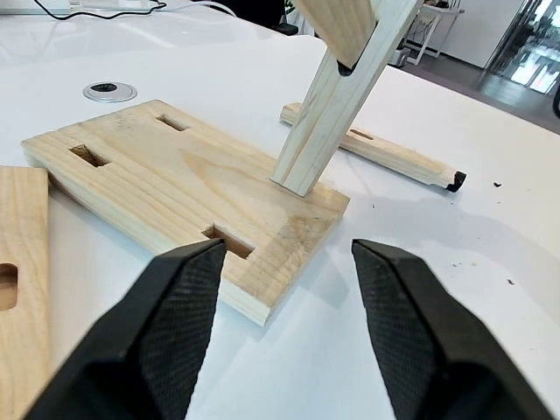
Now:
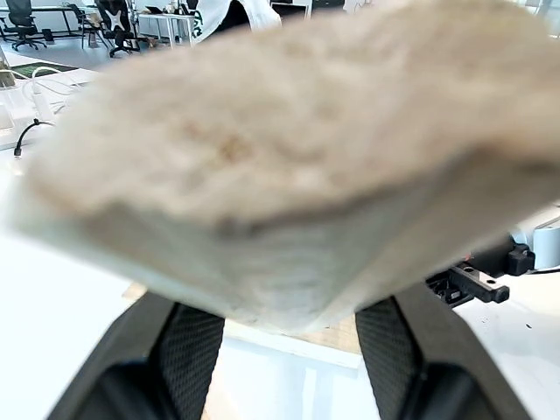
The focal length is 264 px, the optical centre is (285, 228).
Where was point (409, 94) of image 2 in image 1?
out of view
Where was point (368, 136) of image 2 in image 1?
out of view
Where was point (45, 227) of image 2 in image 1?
out of view
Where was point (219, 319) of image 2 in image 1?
on the gripper
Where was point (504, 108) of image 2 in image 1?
out of view
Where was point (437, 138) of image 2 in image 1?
out of view
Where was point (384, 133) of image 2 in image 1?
out of view
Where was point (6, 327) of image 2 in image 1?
out of view
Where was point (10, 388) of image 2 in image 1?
out of view
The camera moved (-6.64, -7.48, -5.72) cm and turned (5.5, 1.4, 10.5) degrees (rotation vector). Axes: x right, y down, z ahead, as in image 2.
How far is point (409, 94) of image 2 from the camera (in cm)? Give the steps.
Same point in image 1: out of view, so can't triangulate
Estimated depth ~ 4.3 cm
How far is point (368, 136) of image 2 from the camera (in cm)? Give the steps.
Same point in image 1: out of view, so can't triangulate
Estimated depth ~ 4.2 cm
